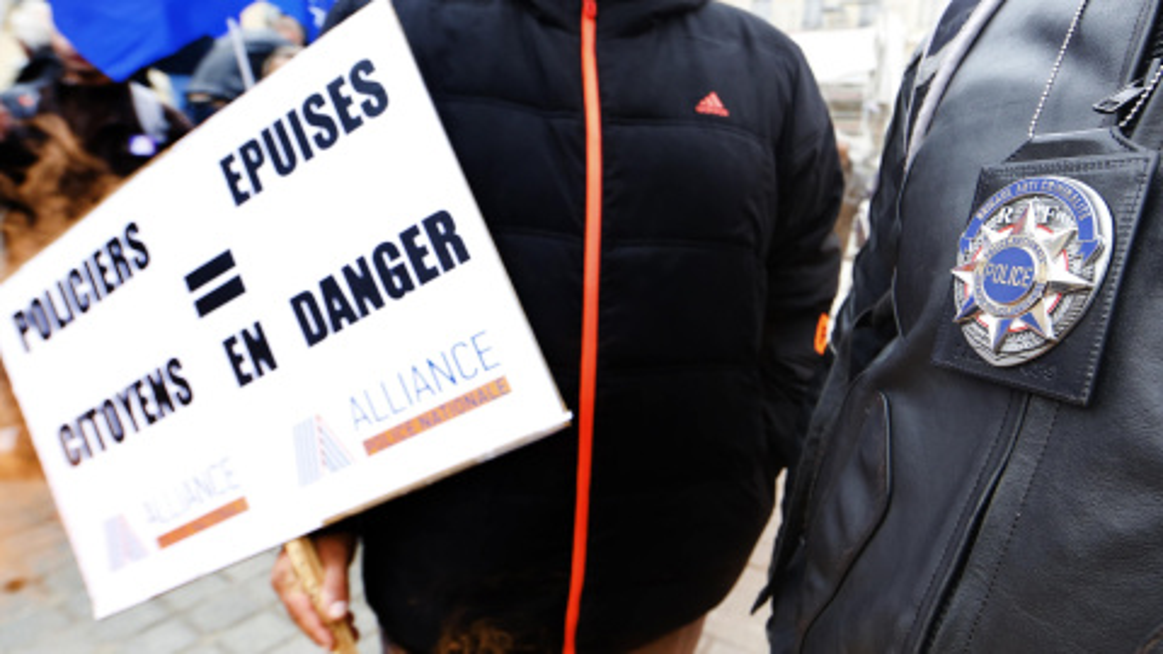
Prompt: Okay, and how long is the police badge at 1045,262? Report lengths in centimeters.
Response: About 11 cm.

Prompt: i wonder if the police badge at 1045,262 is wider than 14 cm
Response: No.

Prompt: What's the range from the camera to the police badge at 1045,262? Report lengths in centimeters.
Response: About 38 cm.

